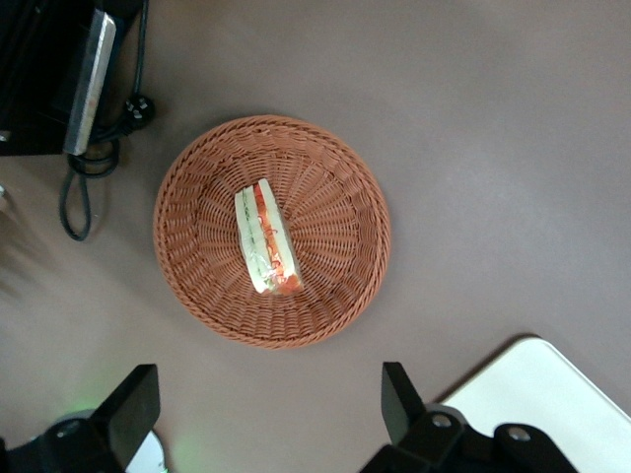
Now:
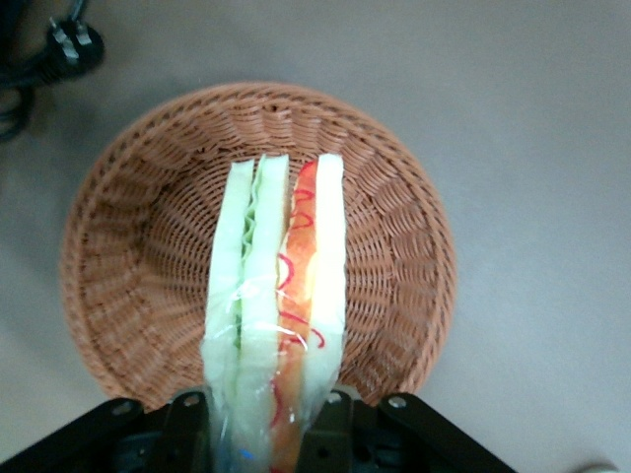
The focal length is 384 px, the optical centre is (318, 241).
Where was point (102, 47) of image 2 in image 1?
[153, 108]
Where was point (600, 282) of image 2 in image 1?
[504, 207]
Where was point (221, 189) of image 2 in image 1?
[238, 183]
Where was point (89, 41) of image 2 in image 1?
[146, 106]
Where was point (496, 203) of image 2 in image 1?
[420, 163]
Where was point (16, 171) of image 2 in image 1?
[117, 191]
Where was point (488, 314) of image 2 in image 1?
[428, 240]
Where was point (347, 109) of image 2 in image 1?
[302, 124]
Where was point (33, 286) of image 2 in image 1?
[137, 259]
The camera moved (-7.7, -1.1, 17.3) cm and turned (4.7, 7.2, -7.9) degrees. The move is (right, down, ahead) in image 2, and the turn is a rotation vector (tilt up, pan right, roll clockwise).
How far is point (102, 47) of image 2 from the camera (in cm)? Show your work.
In image 1: (153, 108)
Lens distortion: small
Without the rotation = (153, 108) rotated by (-4.7, -7.2, 7.9) degrees = (117, 110)
Parallax in y = 110 - 47 = 63 px
Pixels from centre = 110 - 241 = -131 px
Depth = (focal length * move down - pixels from centre * move ahead) / parallax = (384 * (-1.1) - (-131) * 17.3) / 63 = (-422.4 - (-2266.3)) / 63 = 1843.9 / 63 = 29.3 cm
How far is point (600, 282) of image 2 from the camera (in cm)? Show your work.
In image 1: (504, 207)
Lens distortion: small
Without the rotation = (504, 207) rotated by (-4.7, -7.2, 7.9) degrees = (448, 261)
Parallax in x = 448 - 600 = -152 px
Pixels from centre = 448 - 318 = 130 px
Depth = (focal length * move right - pixels from centre * move ahead) / parallax = (384 * (-7.7) - 130 * 17.3) / (-152) = (-2956.8 - 2249) / (-152) = -5205.8 / (-152) = 34.2 cm
